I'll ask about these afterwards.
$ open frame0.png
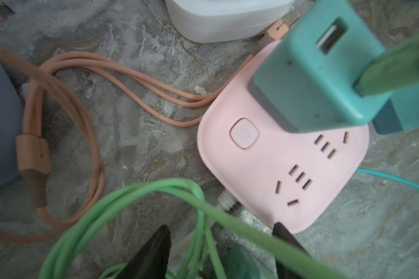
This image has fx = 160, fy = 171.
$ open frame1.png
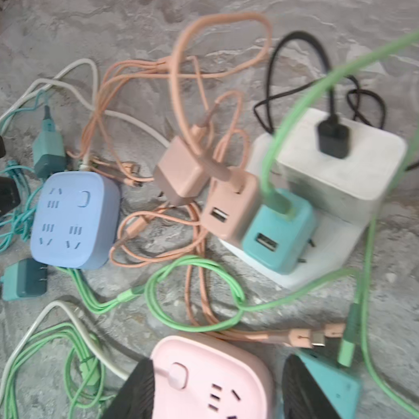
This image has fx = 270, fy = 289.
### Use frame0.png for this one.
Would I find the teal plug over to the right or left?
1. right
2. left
1. right

